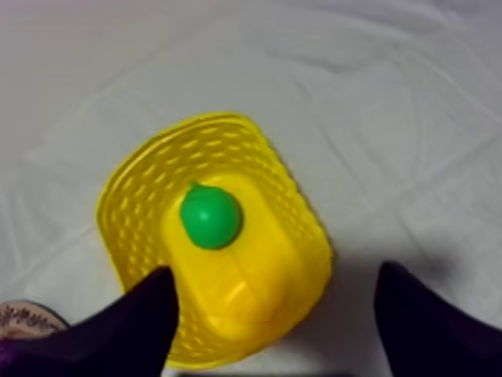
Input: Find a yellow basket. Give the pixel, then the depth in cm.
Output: [144, 180], 38.5 centimetres
